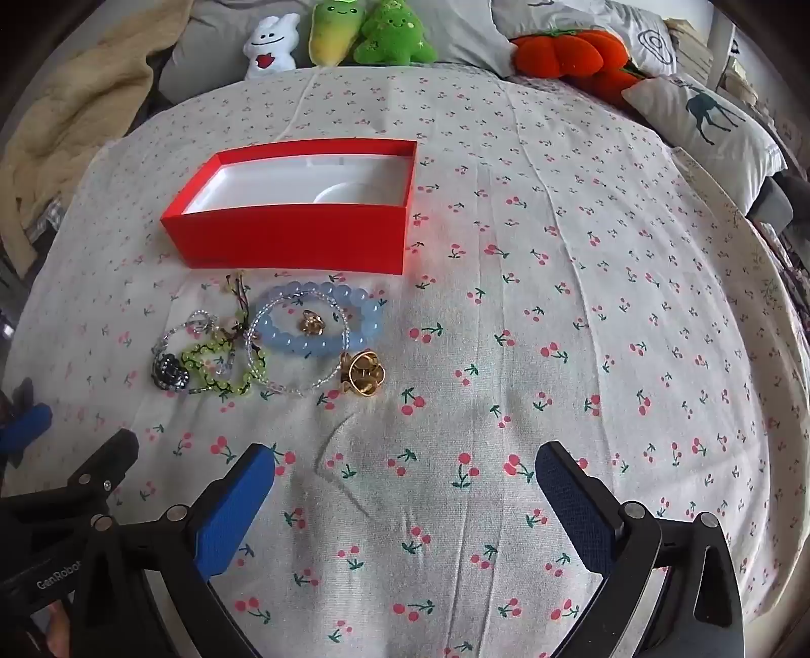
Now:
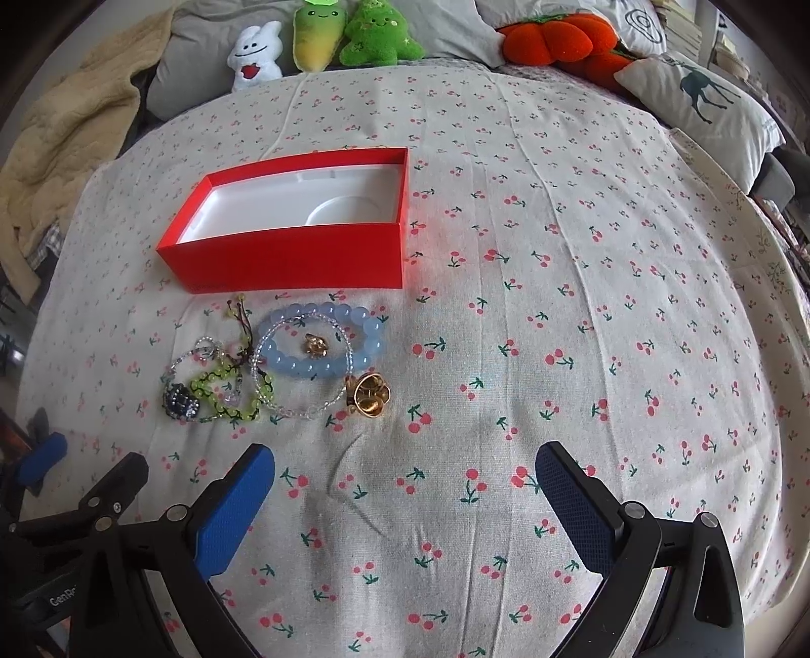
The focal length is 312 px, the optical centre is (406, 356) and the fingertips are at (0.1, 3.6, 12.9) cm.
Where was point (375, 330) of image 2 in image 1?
[373, 312]
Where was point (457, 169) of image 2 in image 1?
[463, 168]
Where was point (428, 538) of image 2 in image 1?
[417, 522]
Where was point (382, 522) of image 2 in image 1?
[371, 504]
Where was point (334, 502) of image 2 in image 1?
[321, 481]
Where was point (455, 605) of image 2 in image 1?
[442, 596]
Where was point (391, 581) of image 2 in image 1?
[376, 567]
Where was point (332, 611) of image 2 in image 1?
[313, 596]
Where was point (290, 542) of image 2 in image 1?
[272, 520]
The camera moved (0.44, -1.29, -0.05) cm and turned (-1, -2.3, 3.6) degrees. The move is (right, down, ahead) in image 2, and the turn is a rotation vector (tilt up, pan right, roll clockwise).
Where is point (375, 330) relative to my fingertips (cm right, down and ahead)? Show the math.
In image 1: (373, 312)
Lens distortion: small
Without the rotation = (373, 312) rotated by (1, 2.3, -3.6) degrees = (383, 308)
Shift in y = 308 − 330 = -22 px
Pixels from centre = 308 − 356 = -48 px
Depth = (focal length × move down − pixels from centre × move ahead) ÷ shift = (312 × (-1.29) − (-48) × (-0.05)) ÷ (-22) = (-402.48 − 2.4) ÷ (-22) = -404.88 ÷ (-22) = 18.4 cm
Right of the camera = (x − centre x) × depth ÷ focal length = (375 − 406) × 18.4 ÷ 312 = -1.8 cm
Down from the camera = (y − centre y) × depth ÷ focal length = (330 − 356) × 18.4 ÷ 312 = -1.5 cm
From the fingertips = (right, down, depth) − fingertips = (-1.8, -1.5, 18.4) − (0.1, 3.6, 12.9) = (-1.9, -5.1, 5.5) cm
If I closed now, would that point be between the fingertips? no
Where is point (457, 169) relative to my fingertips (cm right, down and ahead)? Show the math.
In image 1: (463, 168)
Lens distortion: too large to triangulate
Depth by eye ≈ 24.8 cm
Right of the camera ≈ 4.8 cm
Down from the camera ≈ -17.2 cm
From the fingertips = (right, down, depth) − fingertips = (4.8, -17.2, 24.8) − (0.1, 3.6, 12.9) = (4.7, -20.8, 11.9) cm
If I closed now, would that point be between the fingertips? no
